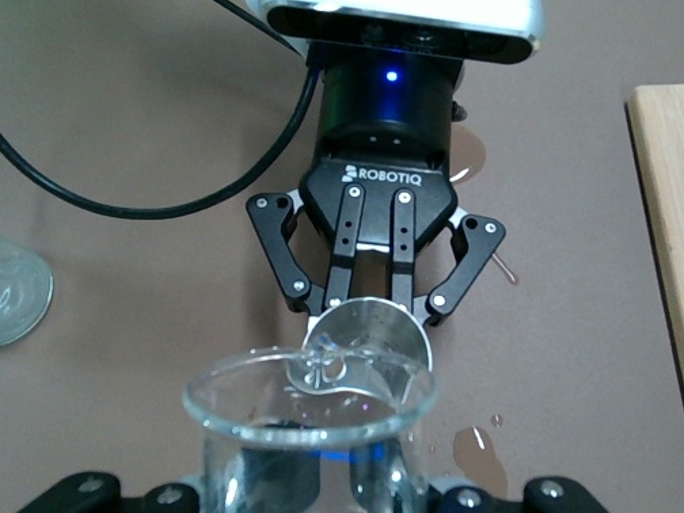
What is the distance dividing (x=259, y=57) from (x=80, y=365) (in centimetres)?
26.4

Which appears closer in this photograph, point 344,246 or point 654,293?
point 344,246

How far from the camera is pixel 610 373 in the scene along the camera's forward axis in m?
0.317

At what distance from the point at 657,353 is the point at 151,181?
36.6 centimetres

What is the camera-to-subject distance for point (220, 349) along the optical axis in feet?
1.133

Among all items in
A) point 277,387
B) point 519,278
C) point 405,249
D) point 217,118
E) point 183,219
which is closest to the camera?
point 277,387

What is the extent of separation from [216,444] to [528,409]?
253 millimetres

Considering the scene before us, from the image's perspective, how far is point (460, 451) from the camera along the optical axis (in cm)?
31.0

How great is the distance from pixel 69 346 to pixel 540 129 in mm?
361

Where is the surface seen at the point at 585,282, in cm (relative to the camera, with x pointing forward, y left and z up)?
(33.8, -16.1, -1.8)

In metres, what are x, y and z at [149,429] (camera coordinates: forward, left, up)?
(0.332, 0.119, -0.108)

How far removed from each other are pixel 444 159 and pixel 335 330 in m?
0.096

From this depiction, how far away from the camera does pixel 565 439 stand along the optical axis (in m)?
0.306

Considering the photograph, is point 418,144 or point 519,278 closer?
point 418,144

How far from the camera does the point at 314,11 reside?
196 millimetres

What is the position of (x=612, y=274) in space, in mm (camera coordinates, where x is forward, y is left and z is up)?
(338, -179, -12)

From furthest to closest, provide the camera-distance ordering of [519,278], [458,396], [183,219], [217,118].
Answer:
[217,118], [183,219], [519,278], [458,396]

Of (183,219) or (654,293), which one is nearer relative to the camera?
(654,293)

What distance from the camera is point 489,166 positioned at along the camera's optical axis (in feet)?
1.223

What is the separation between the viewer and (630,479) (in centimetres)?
29.5

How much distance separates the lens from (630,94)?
15.06 inches

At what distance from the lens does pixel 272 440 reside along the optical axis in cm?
9.8

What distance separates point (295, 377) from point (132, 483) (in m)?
0.225
